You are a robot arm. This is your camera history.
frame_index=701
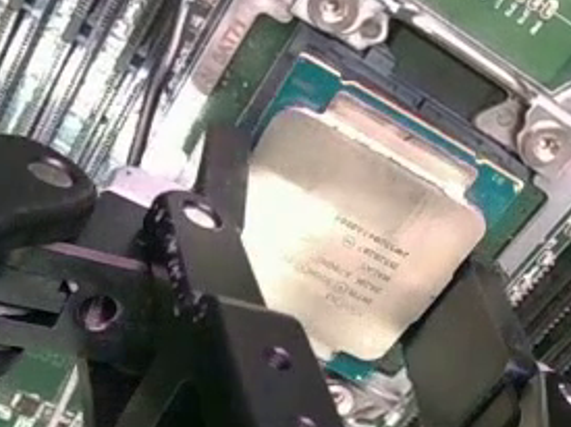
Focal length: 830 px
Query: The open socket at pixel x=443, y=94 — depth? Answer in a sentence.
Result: It's roughly 15.2 cm from the lens.
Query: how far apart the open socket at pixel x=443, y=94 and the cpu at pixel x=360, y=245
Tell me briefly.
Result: Looks like 3.2 cm.
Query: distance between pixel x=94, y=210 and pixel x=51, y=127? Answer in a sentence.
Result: My estimate is 4.6 cm.
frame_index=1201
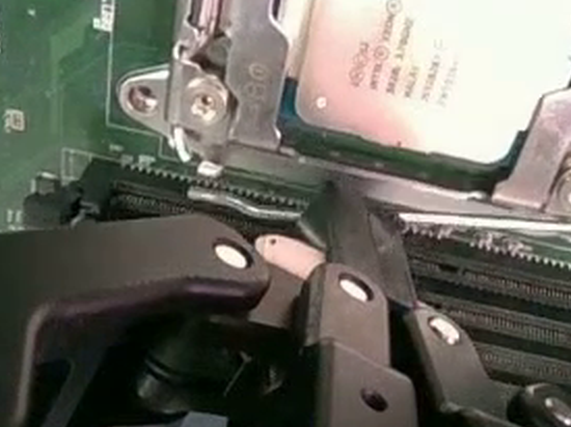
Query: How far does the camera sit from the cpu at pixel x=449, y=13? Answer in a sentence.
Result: I'd say 13.3 cm.
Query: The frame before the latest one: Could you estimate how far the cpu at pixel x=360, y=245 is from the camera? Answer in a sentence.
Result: It's roughly 15.0 cm from the lens.
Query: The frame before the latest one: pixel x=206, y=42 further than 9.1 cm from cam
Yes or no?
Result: Yes
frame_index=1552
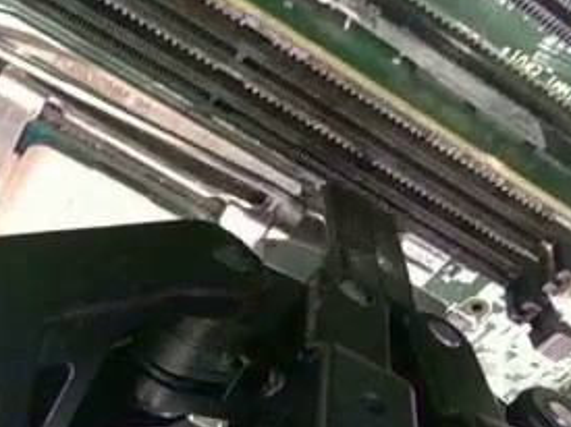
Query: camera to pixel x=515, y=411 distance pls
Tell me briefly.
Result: Roughly 12.1 cm.
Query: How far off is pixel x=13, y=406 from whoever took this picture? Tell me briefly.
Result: 7.4 cm from the camera.
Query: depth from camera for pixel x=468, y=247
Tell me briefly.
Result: Around 16.7 cm.
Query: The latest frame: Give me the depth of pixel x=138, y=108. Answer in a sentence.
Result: It's roughly 15.9 cm from the lens.
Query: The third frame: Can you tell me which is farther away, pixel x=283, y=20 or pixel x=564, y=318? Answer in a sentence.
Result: Pixel x=564, y=318 sits farther back.
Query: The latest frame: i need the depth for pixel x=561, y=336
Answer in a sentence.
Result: Its depth is about 15.8 cm.
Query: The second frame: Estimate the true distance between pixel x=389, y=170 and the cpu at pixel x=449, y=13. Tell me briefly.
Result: 3.2 cm
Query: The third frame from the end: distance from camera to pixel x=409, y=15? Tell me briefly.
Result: About 14.3 cm from the camera.
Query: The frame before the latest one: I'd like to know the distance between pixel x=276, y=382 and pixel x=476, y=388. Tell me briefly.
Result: 2.9 cm
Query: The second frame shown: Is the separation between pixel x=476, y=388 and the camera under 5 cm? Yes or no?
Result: No
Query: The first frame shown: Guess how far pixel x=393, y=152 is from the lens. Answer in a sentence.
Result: It's roughly 14.6 cm from the lens.
